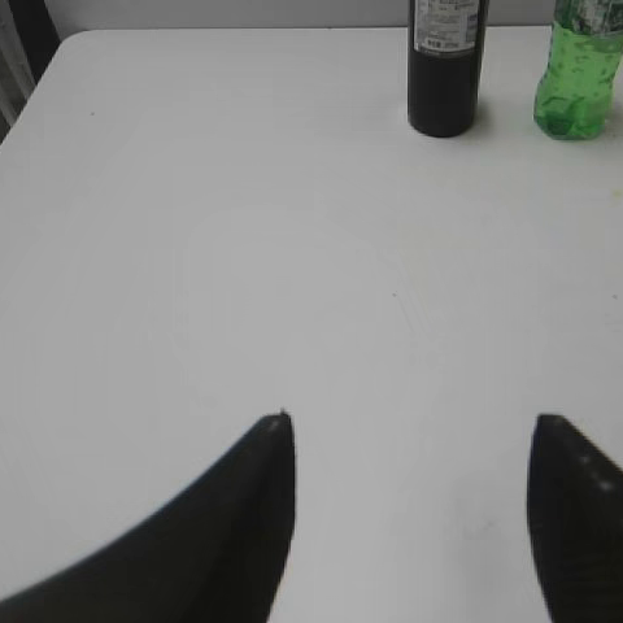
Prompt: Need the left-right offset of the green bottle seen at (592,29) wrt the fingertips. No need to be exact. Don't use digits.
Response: right: fourteen centimetres

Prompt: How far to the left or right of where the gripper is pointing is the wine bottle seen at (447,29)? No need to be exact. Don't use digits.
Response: right: three centimetres

